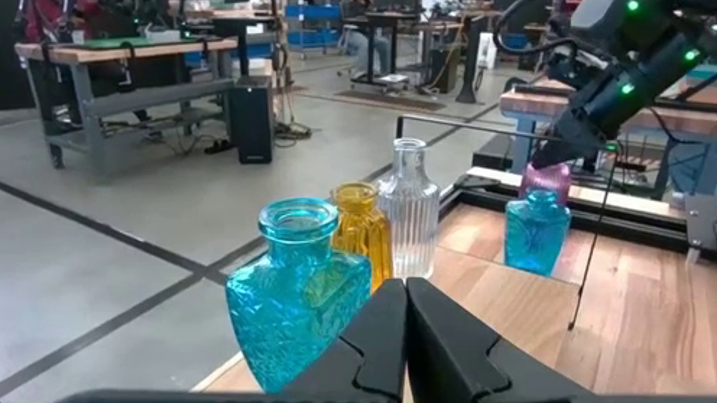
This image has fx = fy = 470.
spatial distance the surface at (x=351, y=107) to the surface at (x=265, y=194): 244 cm
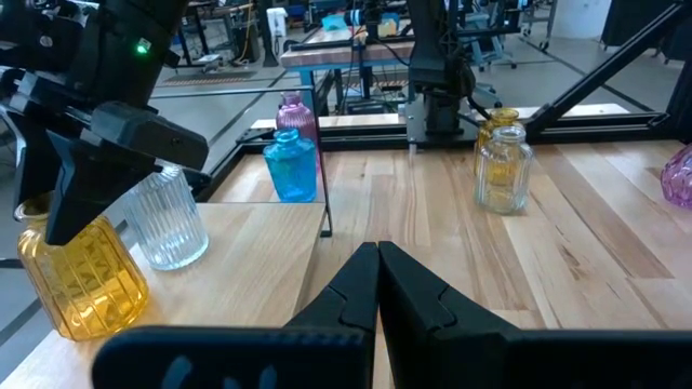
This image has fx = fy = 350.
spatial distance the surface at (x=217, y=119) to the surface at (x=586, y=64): 378 cm
